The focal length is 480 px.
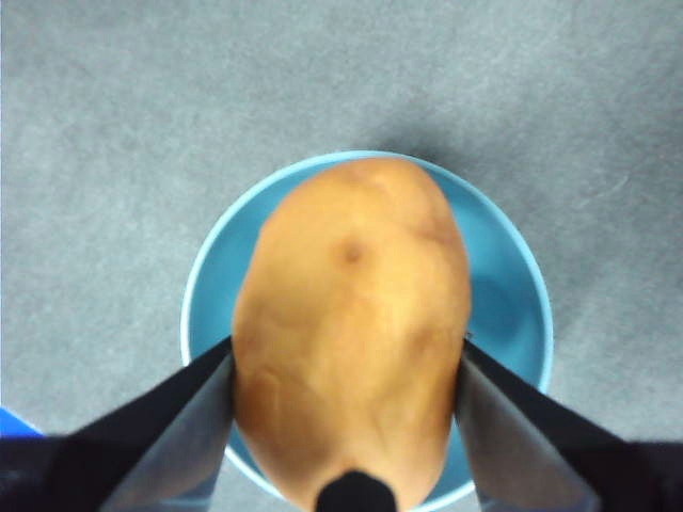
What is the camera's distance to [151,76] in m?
0.219

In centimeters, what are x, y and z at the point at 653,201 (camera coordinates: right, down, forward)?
(12.7, -2.2, 20.2)

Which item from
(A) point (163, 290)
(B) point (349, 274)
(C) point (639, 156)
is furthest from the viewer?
(A) point (163, 290)

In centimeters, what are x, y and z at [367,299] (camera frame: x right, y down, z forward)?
(0.3, 0.9, 9.3)

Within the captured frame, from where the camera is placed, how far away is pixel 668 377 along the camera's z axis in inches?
8.04

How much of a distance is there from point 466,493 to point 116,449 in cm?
7.4

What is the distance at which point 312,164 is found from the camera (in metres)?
0.161

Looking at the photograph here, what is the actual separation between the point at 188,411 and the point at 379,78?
168 mm

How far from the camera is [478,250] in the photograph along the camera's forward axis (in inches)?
7.08

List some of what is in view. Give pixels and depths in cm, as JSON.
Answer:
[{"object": "lumpy orange-tan potato", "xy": [352, 332], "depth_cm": 9.1}]

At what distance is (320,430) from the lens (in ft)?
0.295

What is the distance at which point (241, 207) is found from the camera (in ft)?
0.540

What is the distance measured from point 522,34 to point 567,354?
0.137 m

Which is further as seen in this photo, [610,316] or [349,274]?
[610,316]

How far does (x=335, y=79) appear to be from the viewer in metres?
0.211

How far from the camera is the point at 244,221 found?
0.171m

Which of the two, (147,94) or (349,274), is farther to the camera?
(147,94)

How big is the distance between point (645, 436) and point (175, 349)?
0.690ft
